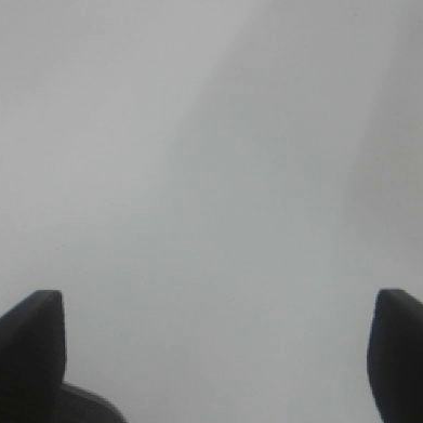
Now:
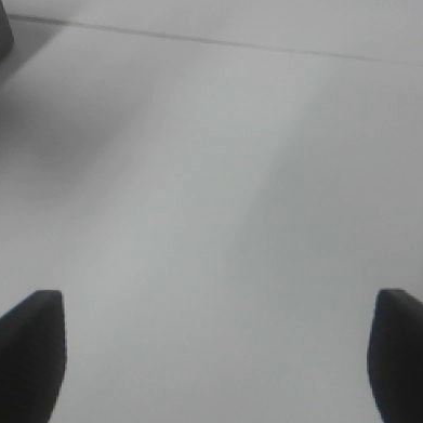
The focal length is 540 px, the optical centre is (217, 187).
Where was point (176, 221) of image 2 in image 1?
[116, 117]
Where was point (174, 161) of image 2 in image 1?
[115, 58]
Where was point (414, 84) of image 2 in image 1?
out of view
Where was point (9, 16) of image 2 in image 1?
out of view
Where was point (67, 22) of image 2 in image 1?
out of view
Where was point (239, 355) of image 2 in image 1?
[176, 244]
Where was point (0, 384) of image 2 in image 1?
on the gripper
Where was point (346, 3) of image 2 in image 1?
out of view
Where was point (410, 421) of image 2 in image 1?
on the gripper
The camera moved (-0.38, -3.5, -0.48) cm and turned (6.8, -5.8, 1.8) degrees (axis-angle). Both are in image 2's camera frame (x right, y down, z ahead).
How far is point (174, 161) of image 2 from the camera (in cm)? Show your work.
Same point in image 1: (115, 58)
Lens distortion: small
Corrected for the turn = (115, 58) rotated by (-6.8, 5.8, -1.8) degrees = (169, 128)
Shift in y = 128 - 161 = -33 px
Pixels from centre = 128 - 187 = -59 px
Depth = (focal length × move down - pixels from centre × move ahead) / shift = (540 × (-3.5) - (-59) × (-0.48)) / (-33) = (-1890 - 28.32) / (-33) = -1918.32 / (-33) = 58.1 cm
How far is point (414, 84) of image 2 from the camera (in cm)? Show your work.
Same point in image 1: out of view, so can't triangulate
Depth ≈ 64.5 cm
